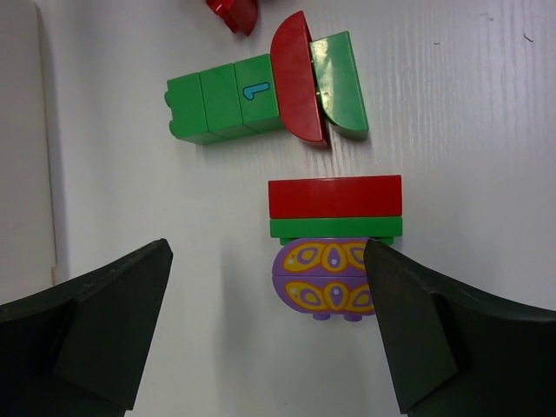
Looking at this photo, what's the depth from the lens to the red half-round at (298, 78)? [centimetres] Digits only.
16.3

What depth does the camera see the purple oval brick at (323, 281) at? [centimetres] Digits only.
16.7

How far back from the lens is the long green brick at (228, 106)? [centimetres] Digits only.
17.3

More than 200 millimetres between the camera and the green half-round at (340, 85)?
No.

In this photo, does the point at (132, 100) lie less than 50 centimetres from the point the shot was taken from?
Yes.

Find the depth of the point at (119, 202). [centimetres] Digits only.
22.5

